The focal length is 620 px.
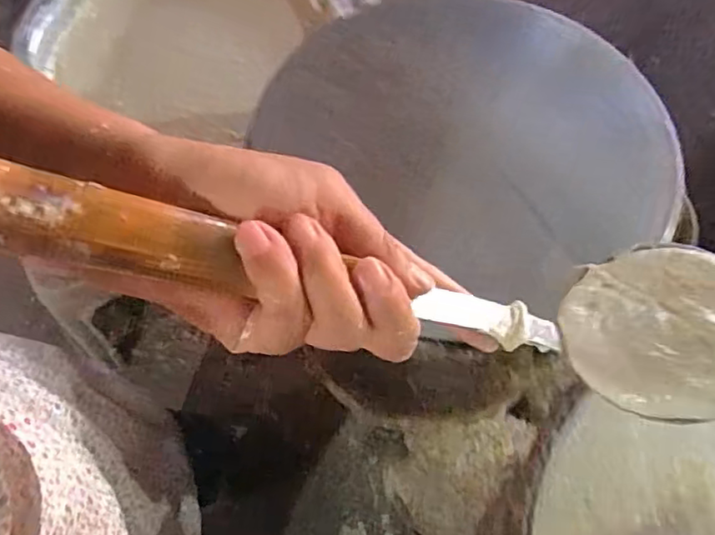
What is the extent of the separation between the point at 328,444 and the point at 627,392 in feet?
3.658

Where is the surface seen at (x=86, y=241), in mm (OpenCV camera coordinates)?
(-85, -8, 193)

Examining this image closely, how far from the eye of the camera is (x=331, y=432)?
1348 mm

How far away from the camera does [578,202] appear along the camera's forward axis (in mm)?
557

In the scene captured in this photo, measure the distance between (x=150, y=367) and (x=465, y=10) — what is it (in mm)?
1063

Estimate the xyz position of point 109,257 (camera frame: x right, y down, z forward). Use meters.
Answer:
(-0.081, -0.003, 0.200)

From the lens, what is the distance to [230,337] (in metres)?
0.236

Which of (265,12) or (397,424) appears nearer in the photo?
(397,424)

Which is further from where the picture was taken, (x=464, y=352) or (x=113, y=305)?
(x=113, y=305)

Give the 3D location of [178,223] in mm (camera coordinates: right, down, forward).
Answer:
(-62, -15, 212)

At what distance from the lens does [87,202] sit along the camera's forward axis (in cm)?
19.6

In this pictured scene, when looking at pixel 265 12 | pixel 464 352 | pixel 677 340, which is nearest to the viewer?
pixel 677 340

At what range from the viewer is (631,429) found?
0.455 metres

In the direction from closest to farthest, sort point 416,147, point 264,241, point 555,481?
point 264,241, point 555,481, point 416,147

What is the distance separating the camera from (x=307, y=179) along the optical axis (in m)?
0.236

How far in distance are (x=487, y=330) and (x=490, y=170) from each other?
12.83 inches

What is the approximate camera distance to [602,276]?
1.068 feet

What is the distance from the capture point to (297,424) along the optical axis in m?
1.358

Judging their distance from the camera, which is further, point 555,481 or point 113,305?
point 113,305

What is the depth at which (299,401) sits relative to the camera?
136.4 cm

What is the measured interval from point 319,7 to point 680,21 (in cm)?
148.7

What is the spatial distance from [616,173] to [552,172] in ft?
0.182

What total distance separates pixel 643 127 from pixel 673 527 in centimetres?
35.4
